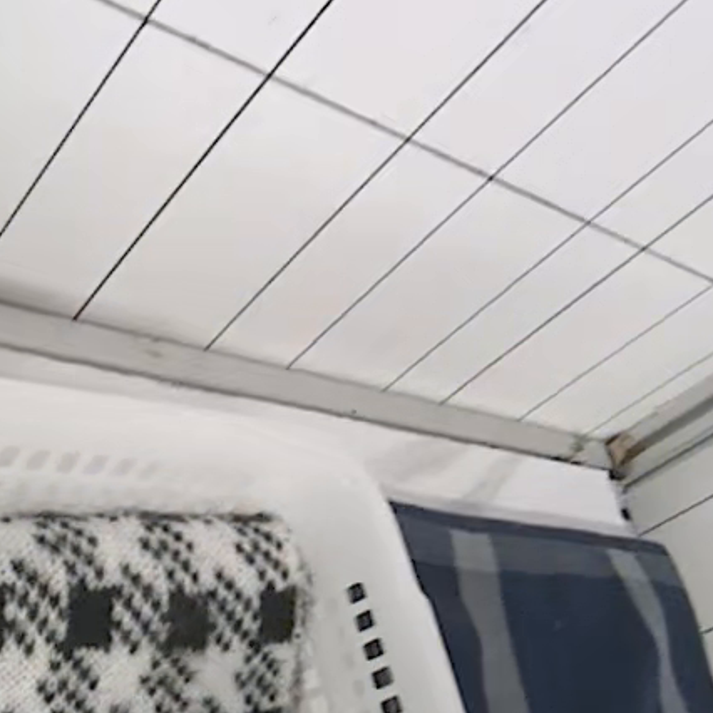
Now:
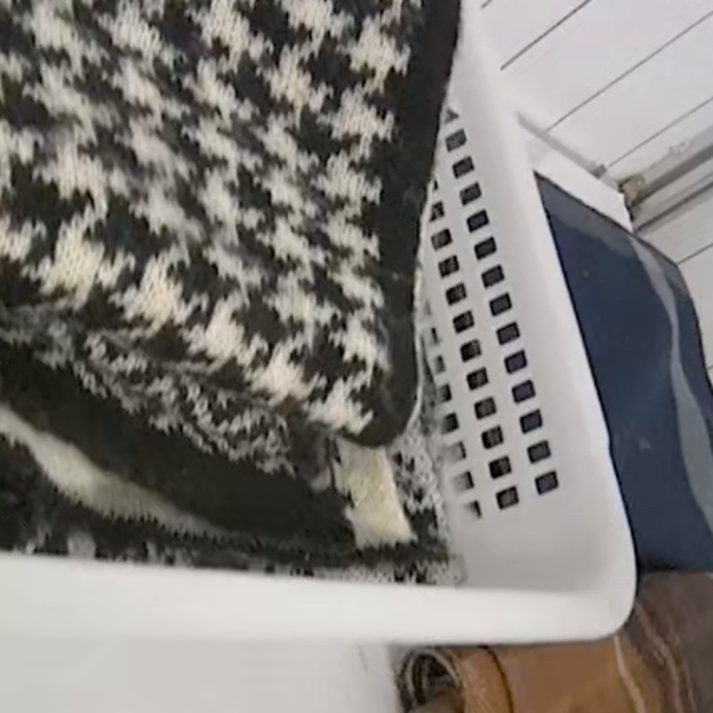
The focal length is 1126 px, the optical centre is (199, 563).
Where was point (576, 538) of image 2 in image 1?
out of view
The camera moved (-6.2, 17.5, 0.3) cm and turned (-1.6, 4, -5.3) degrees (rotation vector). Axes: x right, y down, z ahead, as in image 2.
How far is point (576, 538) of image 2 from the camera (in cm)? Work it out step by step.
Match in image 1: out of view, so can't triangulate
Estimated depth ≈ 36.9 cm
